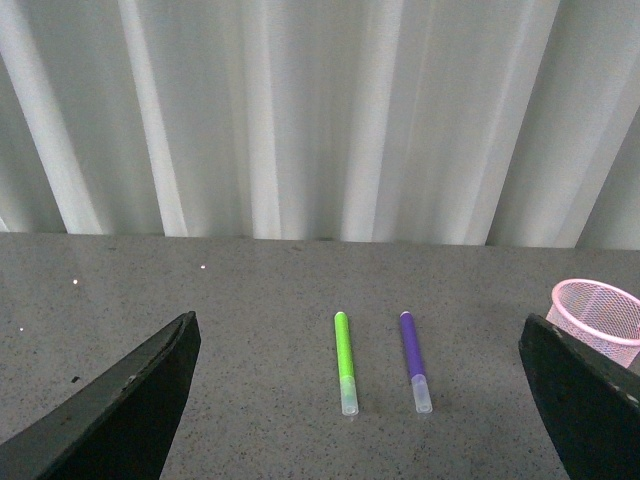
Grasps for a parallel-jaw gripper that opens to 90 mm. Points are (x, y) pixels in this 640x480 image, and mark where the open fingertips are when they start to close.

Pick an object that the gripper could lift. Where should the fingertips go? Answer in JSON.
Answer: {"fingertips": [[328, 359], [361, 359]]}

